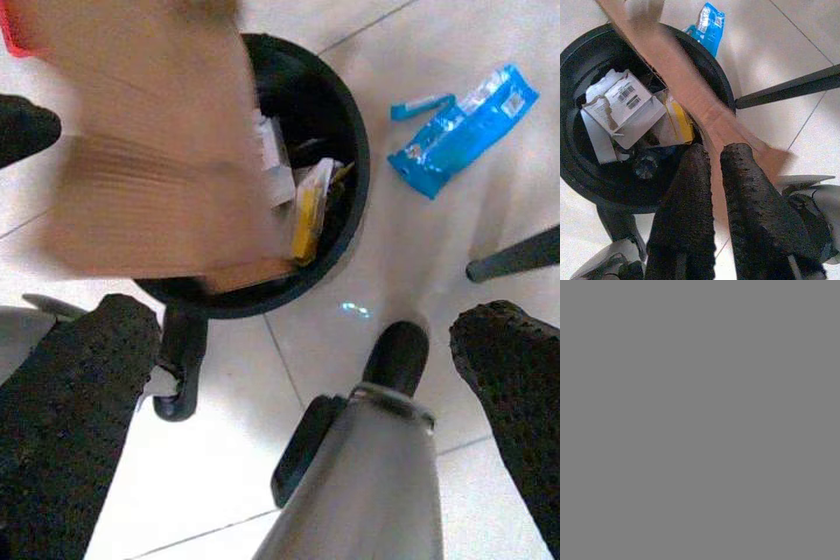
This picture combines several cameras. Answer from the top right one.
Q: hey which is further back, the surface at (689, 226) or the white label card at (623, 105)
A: the white label card at (623, 105)
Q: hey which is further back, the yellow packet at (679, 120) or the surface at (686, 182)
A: the yellow packet at (679, 120)
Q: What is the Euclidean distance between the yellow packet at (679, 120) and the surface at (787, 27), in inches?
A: approximately 17.3 inches
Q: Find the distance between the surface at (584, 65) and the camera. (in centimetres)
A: approximately 35.7 centimetres
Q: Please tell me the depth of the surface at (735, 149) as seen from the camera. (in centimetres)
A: approximately 9.0 centimetres
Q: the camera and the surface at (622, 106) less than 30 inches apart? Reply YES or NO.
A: YES
